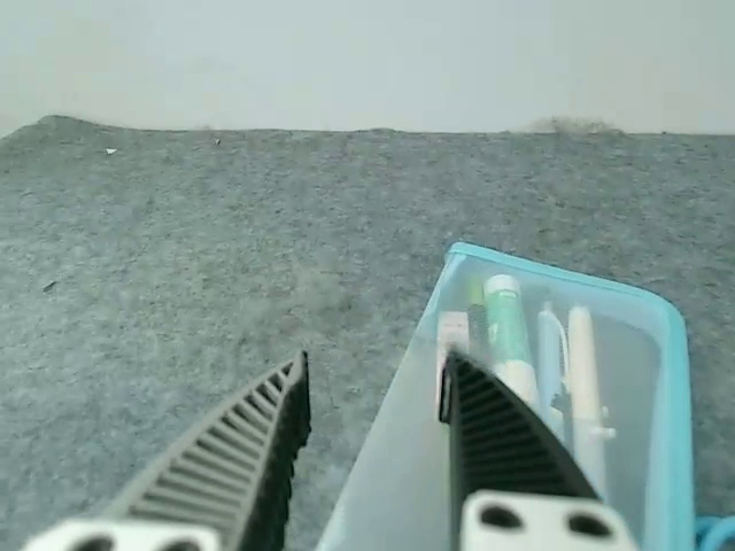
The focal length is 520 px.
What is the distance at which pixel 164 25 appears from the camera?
1.371 ft

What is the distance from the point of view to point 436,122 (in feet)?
1.414

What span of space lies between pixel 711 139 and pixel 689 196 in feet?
0.287

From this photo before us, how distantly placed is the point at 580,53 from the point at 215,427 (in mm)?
390

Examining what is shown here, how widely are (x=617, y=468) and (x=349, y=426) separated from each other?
0.111 metres

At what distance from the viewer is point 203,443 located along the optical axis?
9.3 cm

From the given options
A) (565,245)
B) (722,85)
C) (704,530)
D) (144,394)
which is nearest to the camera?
(704,530)

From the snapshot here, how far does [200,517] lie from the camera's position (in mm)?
77

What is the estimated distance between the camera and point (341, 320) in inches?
10.94

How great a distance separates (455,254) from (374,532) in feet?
0.511

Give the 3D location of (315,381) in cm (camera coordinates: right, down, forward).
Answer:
(-2.4, 5.0, 25.1)

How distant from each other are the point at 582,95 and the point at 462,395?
368 mm

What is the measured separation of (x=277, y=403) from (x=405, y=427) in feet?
0.442

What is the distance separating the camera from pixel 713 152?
378mm

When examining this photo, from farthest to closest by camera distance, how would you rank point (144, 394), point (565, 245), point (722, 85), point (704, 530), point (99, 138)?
point (99, 138)
point (722, 85)
point (565, 245)
point (144, 394)
point (704, 530)

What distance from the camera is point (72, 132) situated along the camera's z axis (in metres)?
0.467

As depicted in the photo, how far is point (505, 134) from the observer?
0.420m

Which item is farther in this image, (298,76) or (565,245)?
(298,76)

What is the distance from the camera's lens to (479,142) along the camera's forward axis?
411 millimetres

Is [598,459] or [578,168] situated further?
[578,168]

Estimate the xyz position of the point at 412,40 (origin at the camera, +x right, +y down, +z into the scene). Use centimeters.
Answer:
(3.6, -18.0, 39.5)

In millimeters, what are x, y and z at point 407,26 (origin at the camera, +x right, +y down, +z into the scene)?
(31, -187, 387)
